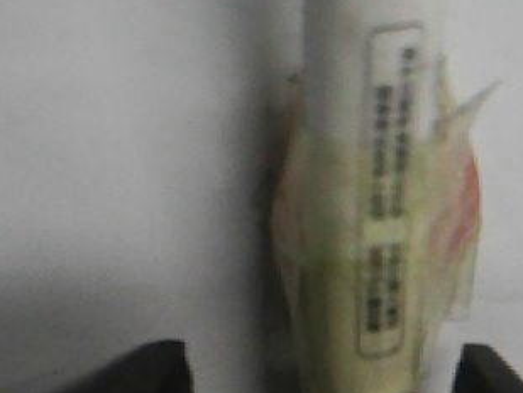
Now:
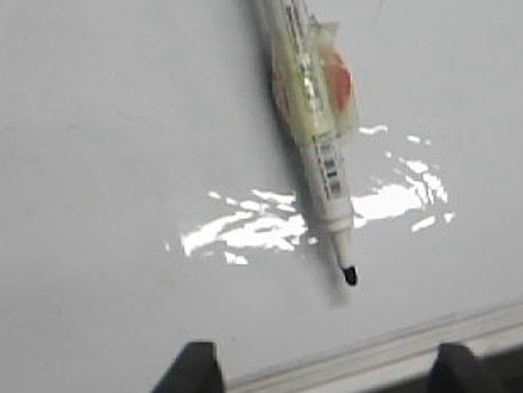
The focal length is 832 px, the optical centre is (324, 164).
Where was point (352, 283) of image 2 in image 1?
out of view
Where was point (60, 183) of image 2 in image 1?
out of view
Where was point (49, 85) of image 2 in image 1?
out of view
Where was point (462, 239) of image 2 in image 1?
out of view
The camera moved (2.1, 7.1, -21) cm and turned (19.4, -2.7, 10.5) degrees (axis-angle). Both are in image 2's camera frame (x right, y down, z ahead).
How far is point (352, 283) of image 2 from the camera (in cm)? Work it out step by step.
Same point in image 1: out of view, so can't triangulate
Estimated depth ≈ 31.0 cm
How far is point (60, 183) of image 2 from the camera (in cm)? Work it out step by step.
Same point in image 1: out of view, so can't triangulate
Estimated depth ≈ 30.2 cm
